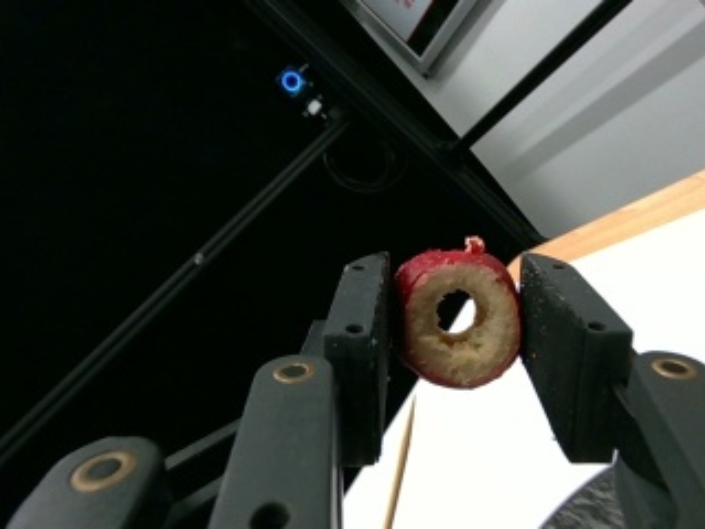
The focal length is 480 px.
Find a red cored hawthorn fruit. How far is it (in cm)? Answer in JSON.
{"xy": [463, 358], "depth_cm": 11.0}
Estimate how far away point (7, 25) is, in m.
1.193
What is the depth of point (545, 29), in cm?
135.3
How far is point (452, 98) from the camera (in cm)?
168.1
